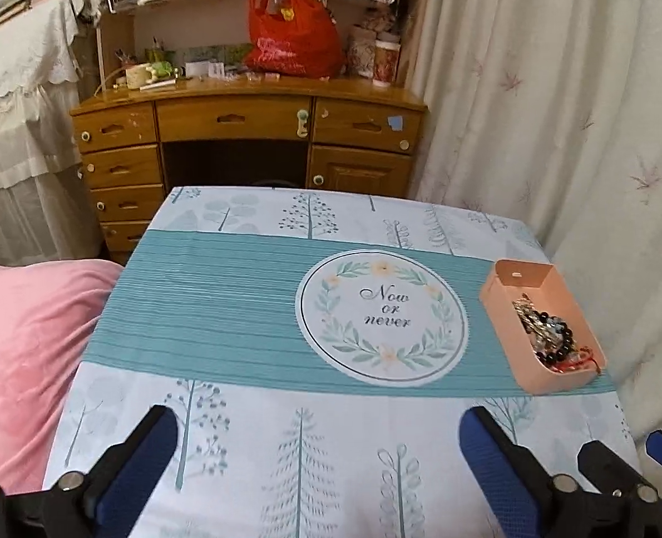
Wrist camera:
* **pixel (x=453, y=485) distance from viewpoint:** 240 millimeters
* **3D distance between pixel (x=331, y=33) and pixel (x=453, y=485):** 1227 millimeters
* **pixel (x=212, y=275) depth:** 398 millimeters
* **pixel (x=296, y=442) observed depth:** 260 millimeters
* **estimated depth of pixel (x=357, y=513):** 218 millimeters
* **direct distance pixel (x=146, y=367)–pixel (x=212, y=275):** 142 millimeters
